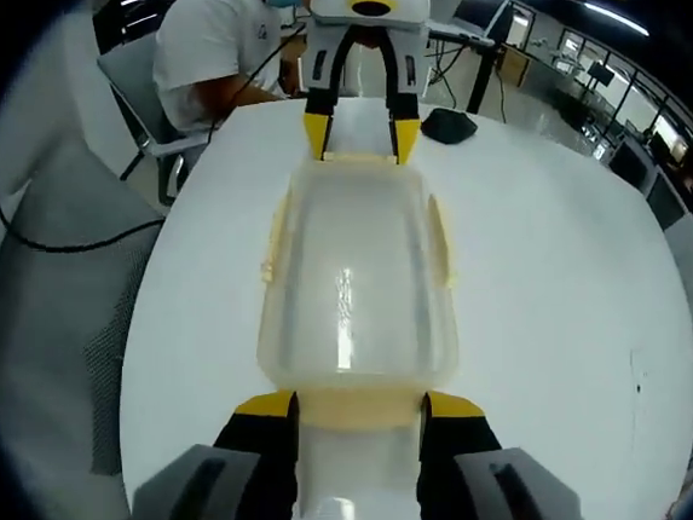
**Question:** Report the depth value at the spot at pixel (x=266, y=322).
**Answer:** Roughly 17.4 cm.

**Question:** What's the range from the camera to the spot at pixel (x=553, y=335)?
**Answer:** Roughly 17.7 cm.

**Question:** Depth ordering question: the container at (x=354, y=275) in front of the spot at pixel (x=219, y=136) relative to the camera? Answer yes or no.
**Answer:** Yes.

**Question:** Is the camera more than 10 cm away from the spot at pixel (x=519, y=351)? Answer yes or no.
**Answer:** Yes.

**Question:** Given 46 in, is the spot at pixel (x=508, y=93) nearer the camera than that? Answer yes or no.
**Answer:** No.

